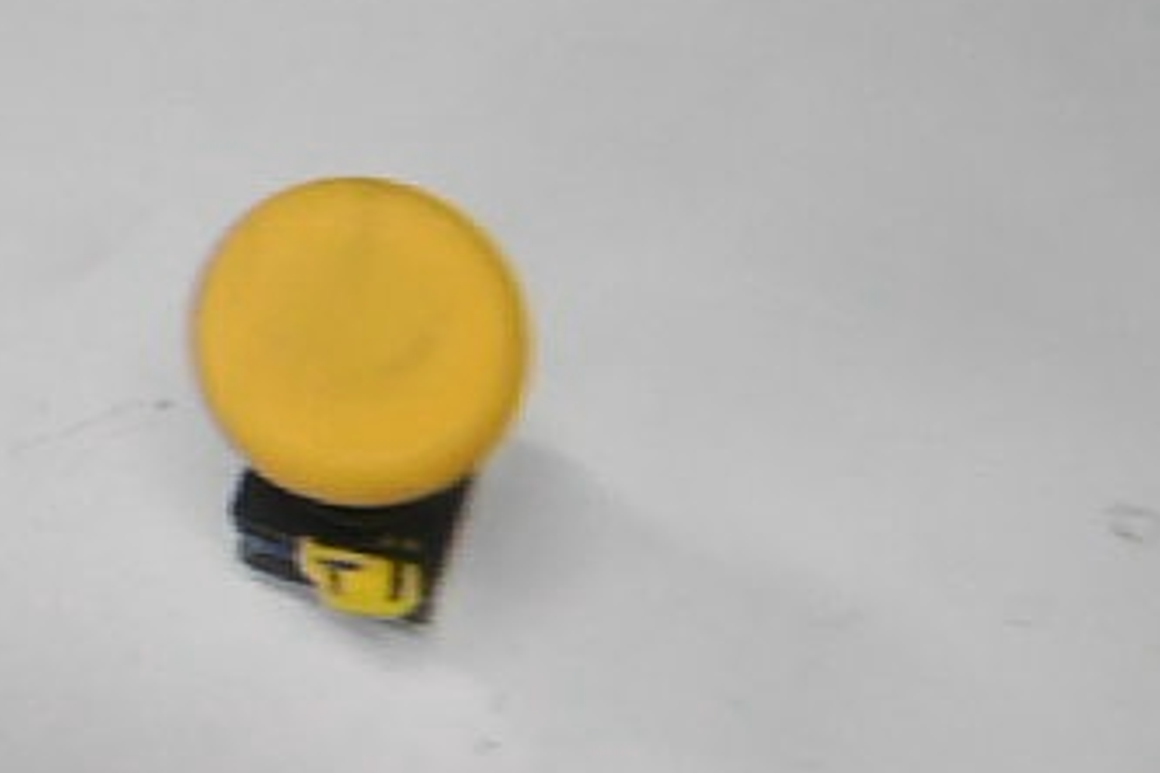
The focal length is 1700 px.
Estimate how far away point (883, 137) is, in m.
0.279
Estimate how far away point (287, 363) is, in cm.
18.8
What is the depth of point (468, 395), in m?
0.188
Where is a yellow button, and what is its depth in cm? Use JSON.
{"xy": [364, 329], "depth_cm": 18.9}
